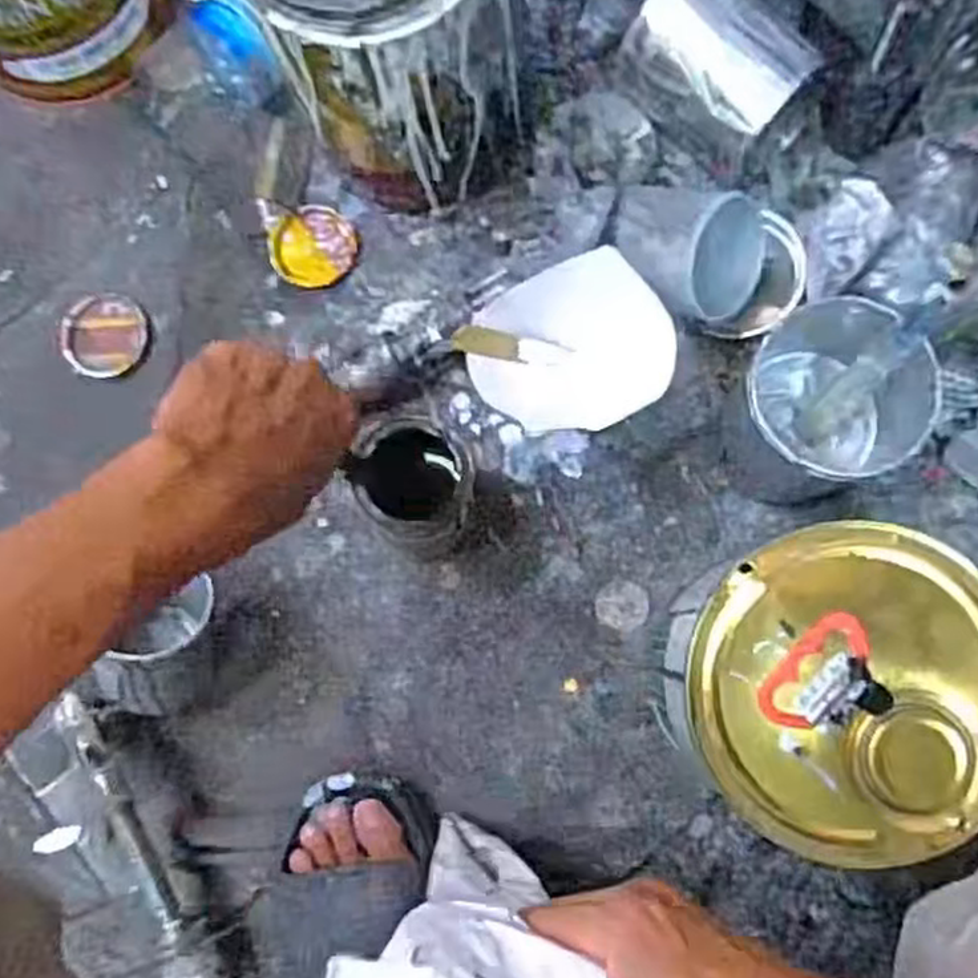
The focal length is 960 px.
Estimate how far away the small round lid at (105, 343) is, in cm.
71.9
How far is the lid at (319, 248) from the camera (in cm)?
71.9
